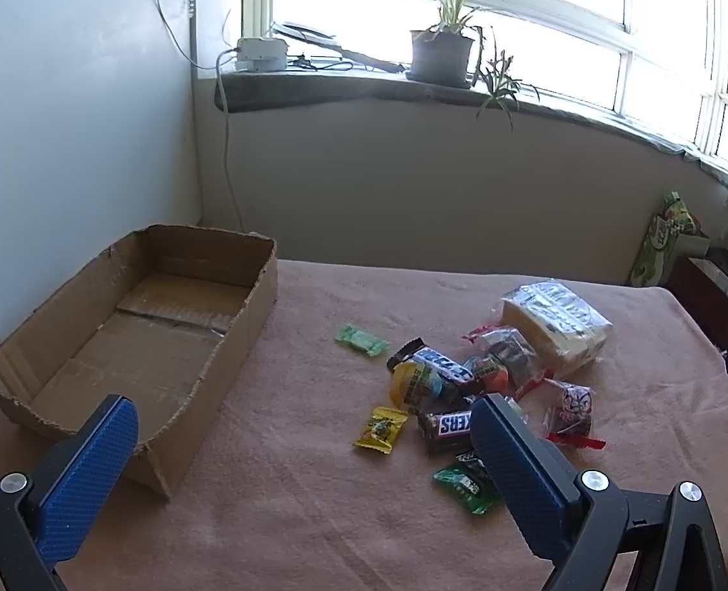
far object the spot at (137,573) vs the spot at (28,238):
The spot at (28,238).
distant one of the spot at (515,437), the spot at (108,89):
The spot at (108,89).
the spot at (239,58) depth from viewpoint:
67.7 cm.
